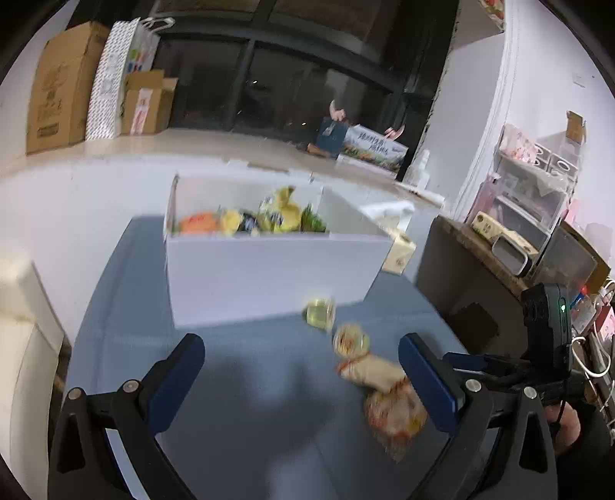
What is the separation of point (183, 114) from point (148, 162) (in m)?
0.571

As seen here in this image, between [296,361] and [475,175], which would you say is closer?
[296,361]

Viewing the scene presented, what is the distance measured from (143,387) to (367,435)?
22.1 centimetres

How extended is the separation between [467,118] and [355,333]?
866 millimetres

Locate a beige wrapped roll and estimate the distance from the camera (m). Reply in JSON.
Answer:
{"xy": [371, 370], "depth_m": 0.233}

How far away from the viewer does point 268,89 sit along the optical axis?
756mm

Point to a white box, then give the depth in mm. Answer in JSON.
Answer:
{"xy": [269, 265], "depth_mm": 240}

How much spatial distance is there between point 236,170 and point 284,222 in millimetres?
190

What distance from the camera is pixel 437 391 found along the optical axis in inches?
2.72

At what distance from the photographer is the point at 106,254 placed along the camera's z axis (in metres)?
0.410

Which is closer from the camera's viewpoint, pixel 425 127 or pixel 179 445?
pixel 179 445

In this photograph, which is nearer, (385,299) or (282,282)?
(282,282)

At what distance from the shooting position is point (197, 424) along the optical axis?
16.0 centimetres

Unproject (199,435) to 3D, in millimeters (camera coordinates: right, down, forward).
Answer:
(-90, 147, 152)

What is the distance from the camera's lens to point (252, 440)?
0.165 m

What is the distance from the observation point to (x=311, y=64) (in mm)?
723

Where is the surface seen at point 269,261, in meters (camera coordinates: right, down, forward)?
(-0.034, -0.005, 0.237)

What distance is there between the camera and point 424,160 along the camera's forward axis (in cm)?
75.9

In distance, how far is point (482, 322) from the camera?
101.9 cm

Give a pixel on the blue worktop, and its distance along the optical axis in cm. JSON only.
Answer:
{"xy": [238, 415], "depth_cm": 18.1}
